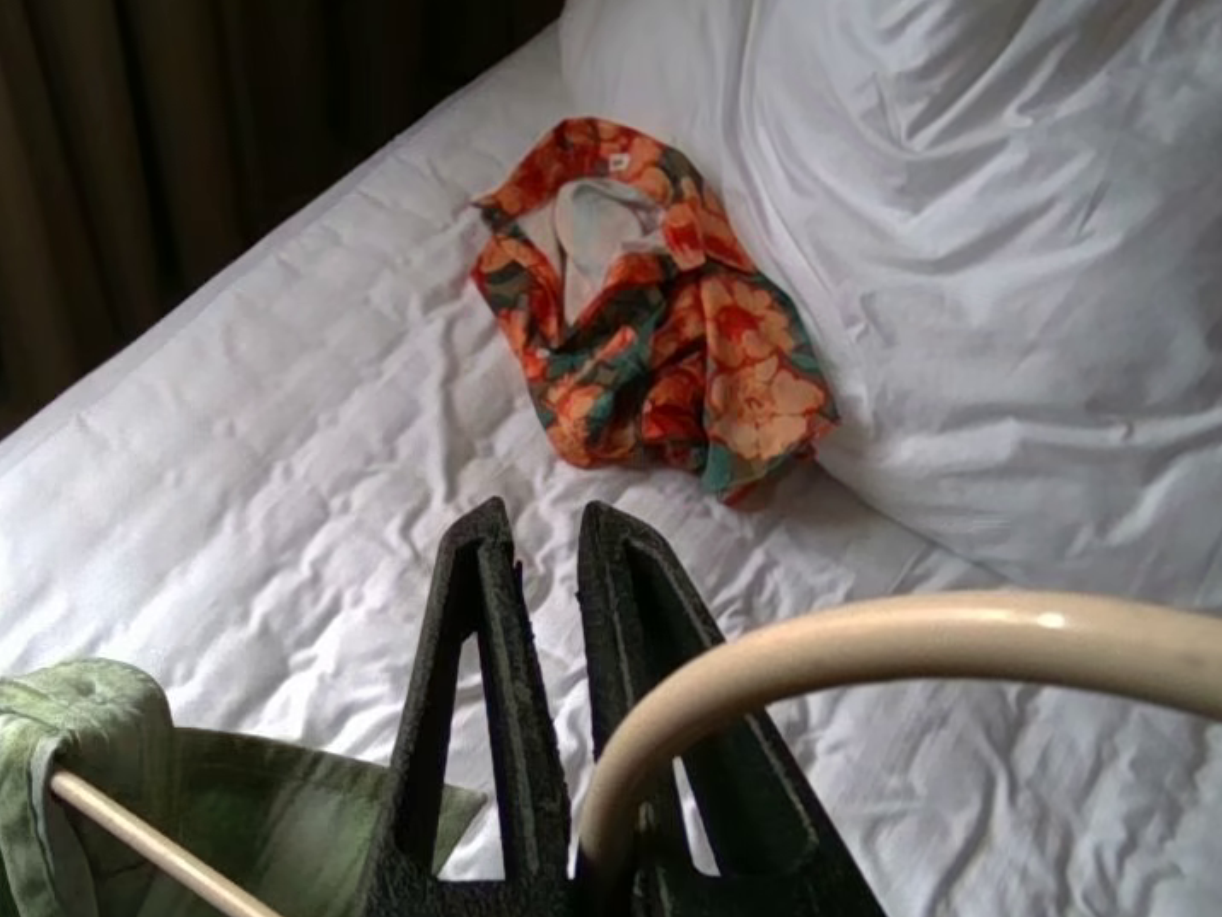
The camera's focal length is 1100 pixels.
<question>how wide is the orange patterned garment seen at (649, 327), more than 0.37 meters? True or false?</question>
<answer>False.</answer>
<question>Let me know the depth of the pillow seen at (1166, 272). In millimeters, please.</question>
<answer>Close to 786 millimeters.</answer>
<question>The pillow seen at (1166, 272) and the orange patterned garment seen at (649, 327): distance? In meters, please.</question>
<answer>0.380 meters</answer>
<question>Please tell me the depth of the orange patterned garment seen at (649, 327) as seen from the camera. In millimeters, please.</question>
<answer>928 millimeters, roughly.</answer>
